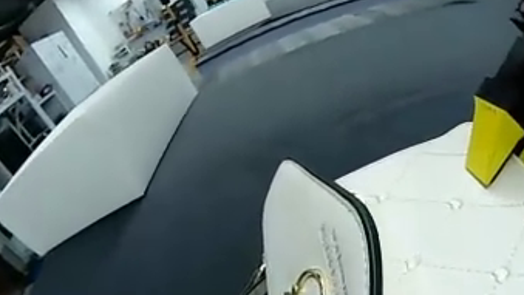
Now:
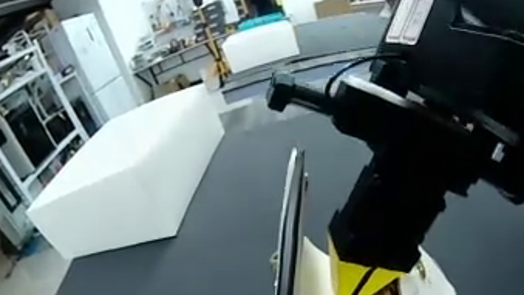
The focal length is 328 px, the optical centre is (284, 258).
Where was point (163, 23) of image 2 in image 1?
[134, 29]
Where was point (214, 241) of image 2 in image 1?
[186, 190]
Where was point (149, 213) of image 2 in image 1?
[115, 179]
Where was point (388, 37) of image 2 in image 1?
moved
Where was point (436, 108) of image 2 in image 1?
moved
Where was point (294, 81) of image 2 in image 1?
moved
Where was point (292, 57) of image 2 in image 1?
[264, 20]
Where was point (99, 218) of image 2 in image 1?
[61, 196]
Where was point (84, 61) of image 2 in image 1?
[60, 78]
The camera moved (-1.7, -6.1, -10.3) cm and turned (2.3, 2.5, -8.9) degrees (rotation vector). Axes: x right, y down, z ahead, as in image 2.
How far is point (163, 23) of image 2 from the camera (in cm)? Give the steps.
Same point in image 1: (134, 29)
Lens distortion: too large to triangulate
Estimated depth: about 403.7 cm
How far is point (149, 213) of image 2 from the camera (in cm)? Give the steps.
Same point in image 1: (115, 179)
Lens distortion: too large to triangulate
Estimated depth: about 48.9 cm
